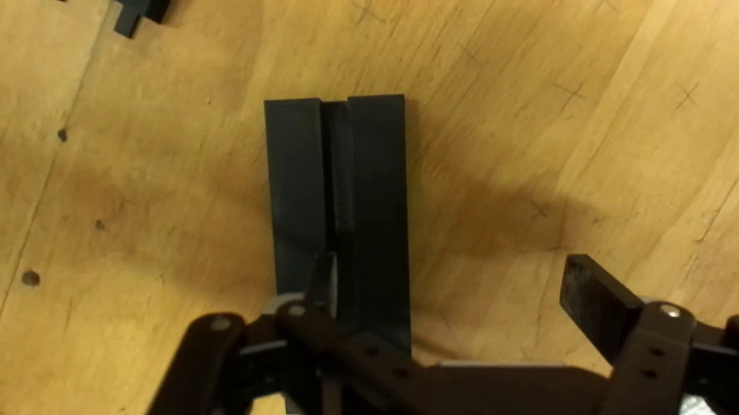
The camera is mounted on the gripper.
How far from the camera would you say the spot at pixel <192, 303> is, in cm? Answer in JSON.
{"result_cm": 22.0}
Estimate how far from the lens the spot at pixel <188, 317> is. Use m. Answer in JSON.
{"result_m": 0.221}
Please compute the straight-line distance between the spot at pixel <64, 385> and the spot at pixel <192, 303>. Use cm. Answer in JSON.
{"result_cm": 8.7}
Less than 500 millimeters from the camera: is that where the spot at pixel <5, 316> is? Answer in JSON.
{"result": true}
